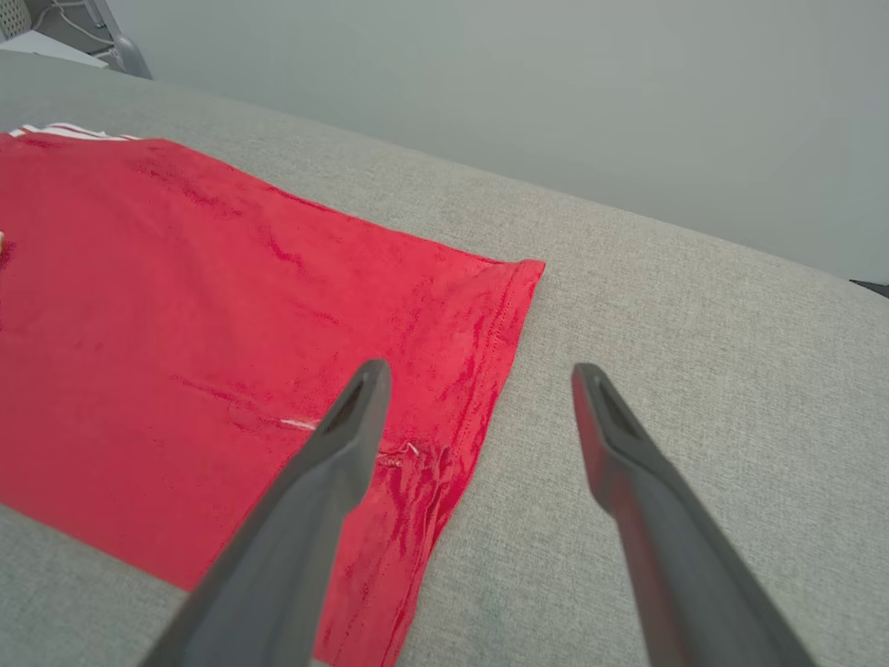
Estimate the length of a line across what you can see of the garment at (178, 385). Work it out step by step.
Real size ~ 23.4 cm
Edge pixels: (121, 558), (248, 175)
Apparent size = sqrt((248 - 121)**2 + (558 - 175)**2) = 404 px
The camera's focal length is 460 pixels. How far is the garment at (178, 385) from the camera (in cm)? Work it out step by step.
Distance = focal length * real size / apparent size = 460 * 23.4 / 404 = 26.6 cm
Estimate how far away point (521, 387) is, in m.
0.262
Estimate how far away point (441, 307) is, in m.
0.282
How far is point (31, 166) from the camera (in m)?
0.312
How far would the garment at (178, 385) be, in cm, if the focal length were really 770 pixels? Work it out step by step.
Distance = focal length * real size / apparent size = 770 * 23.4 / 404 = 44.6 cm
